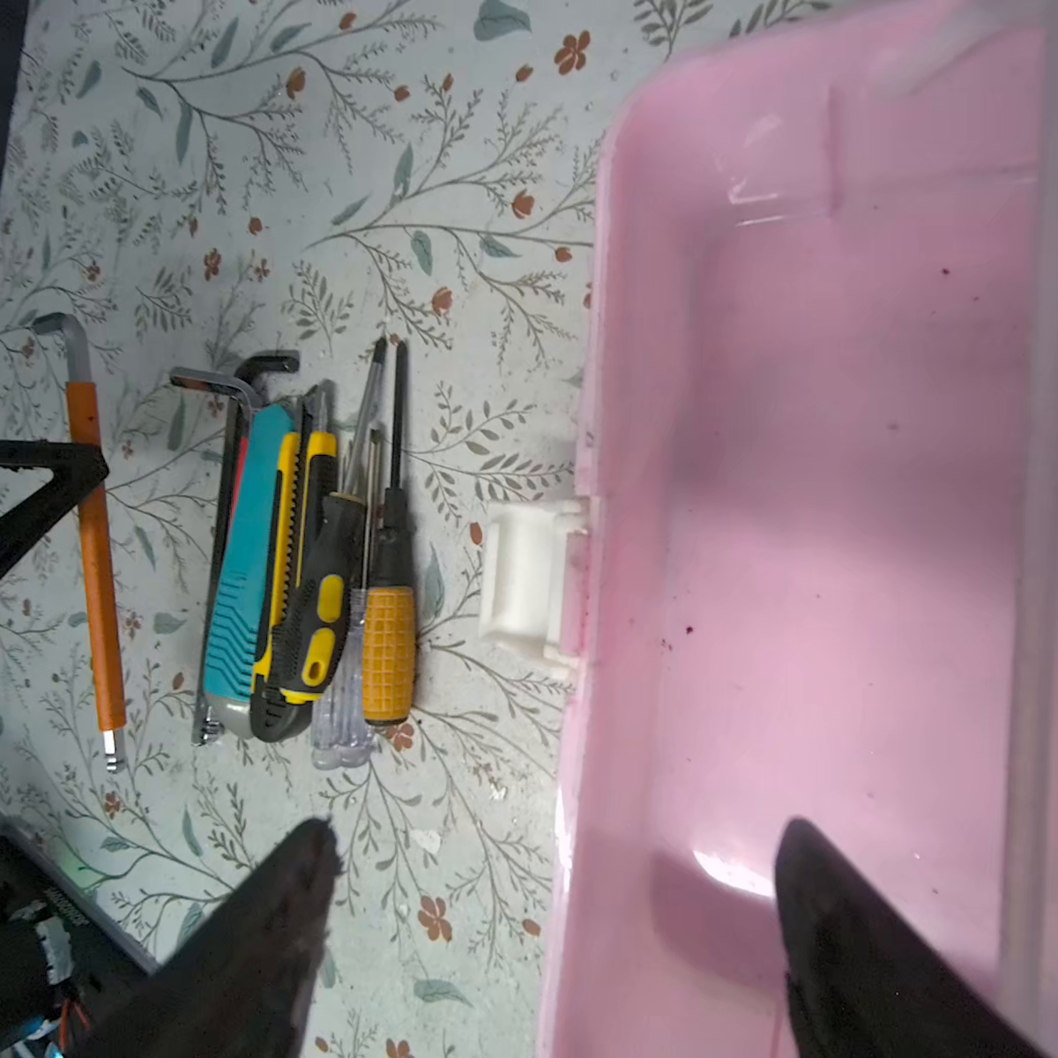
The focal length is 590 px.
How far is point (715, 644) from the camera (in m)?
0.207
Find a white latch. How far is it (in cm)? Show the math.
Location: (530, 541)
Edges: (528, 658), (537, 502)
Size in the image = sqrt((537 - 528)**2 + (658 - 502)**2) = 156 px
Actual size ~ 4.8 cm
Distance from the camera = focal length * actual size / size in the image = 590 * 4.8 / 156 = 18.2 cm
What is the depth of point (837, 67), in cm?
14.7
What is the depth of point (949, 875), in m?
0.175
